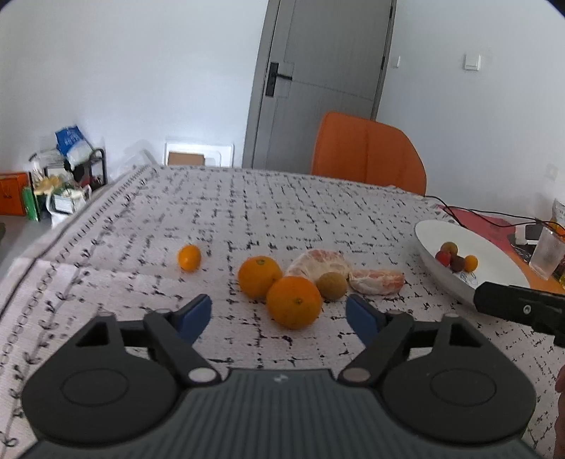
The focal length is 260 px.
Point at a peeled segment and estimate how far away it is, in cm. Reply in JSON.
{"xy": [366, 281], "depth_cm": 24.6}
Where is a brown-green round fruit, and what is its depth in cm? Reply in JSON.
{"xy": [332, 284], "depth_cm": 23.1}
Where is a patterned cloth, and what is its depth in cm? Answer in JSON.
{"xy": [112, 258], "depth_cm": 22.5}
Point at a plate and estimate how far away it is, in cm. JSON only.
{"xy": [497, 268], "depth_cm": 31.0}
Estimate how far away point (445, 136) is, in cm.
104.6
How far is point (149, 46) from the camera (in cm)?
119.6
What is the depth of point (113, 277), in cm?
20.5
